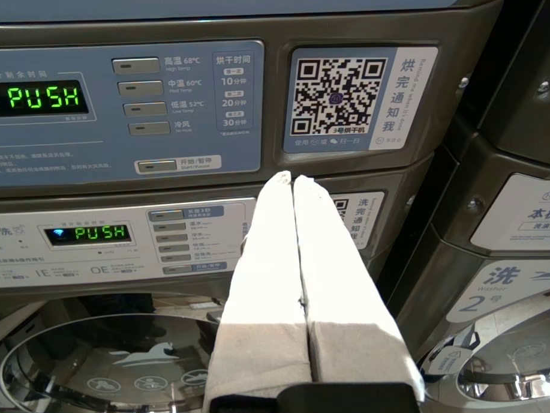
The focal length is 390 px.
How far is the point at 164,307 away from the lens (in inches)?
18.44

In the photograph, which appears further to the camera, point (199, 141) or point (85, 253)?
point (85, 253)

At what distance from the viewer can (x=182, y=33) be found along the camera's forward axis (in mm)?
228

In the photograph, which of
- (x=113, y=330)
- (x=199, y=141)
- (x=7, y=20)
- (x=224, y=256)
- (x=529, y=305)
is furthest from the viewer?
(x=529, y=305)

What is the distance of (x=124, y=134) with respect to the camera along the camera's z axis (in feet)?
0.881

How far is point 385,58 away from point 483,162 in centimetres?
18.5

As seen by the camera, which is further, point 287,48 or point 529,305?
point 529,305

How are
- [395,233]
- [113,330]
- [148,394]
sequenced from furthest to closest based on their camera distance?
[148,394] > [113,330] > [395,233]

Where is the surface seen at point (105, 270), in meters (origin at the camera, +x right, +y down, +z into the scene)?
(-0.166, 0.062, 0.376)

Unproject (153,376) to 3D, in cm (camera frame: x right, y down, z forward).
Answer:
(-19.4, 27.1, 61.2)

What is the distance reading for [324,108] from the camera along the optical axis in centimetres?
28.9

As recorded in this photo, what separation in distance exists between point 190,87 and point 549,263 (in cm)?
45.9

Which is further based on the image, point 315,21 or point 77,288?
point 77,288

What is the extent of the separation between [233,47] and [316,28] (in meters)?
0.052

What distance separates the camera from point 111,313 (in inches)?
18.27

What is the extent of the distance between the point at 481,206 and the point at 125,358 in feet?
1.679

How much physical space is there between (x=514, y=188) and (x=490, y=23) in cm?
17.1

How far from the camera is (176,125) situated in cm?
27.0

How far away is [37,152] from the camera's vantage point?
0.269m

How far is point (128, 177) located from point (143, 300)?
213 millimetres

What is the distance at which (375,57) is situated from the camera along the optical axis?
0.265 meters

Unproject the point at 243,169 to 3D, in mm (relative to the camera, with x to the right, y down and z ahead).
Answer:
(-25, -29, 310)

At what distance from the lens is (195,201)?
0.327 m
